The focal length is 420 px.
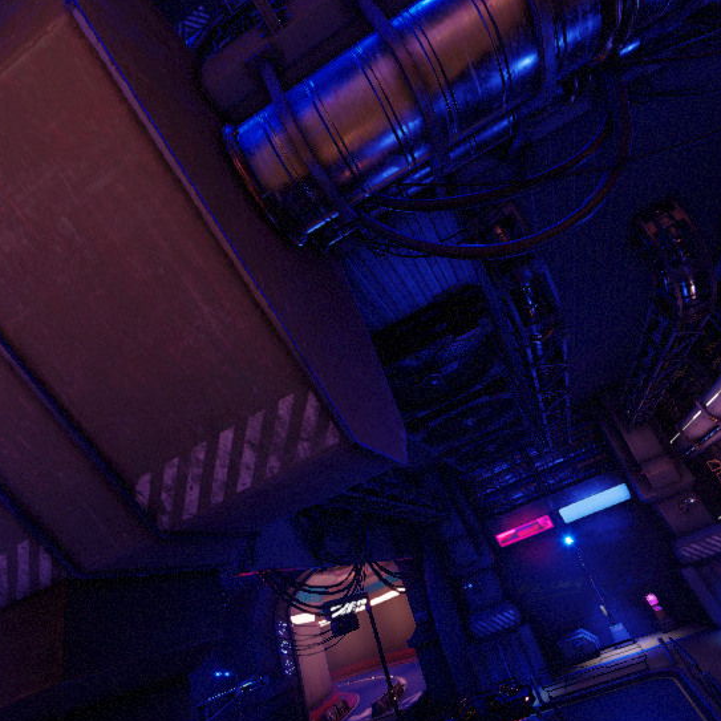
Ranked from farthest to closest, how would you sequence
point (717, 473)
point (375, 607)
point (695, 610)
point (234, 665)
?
point (375, 607) → point (234, 665) → point (717, 473) → point (695, 610)

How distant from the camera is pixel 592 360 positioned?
20.9 metres

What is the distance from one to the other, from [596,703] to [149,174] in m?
25.6

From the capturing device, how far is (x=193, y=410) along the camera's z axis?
4.91 meters

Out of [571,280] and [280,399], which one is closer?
[280,399]

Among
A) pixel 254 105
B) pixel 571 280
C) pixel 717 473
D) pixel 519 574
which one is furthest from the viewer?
pixel 519 574

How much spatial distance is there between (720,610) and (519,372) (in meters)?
16.6

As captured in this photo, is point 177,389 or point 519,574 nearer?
point 177,389

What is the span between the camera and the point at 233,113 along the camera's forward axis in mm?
6233

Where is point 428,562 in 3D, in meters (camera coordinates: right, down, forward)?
(4.77, 14.03, 30.10)

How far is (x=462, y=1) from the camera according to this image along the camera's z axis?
15.5ft

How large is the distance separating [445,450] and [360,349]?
627 inches

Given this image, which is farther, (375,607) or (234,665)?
(375,607)

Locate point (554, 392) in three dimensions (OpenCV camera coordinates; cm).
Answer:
(672, 108, 1456)

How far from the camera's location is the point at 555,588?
92.0 feet

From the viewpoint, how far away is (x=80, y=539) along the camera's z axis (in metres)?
5.67

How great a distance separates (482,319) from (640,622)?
2567 centimetres

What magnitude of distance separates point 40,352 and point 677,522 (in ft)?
100

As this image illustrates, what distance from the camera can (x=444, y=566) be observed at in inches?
1157

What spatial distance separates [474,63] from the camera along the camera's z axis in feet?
16.0

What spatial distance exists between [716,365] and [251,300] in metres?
23.2

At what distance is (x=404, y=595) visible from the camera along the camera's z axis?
61839 millimetres

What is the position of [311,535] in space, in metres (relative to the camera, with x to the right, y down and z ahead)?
(-2.00, 7.20, 17.89)
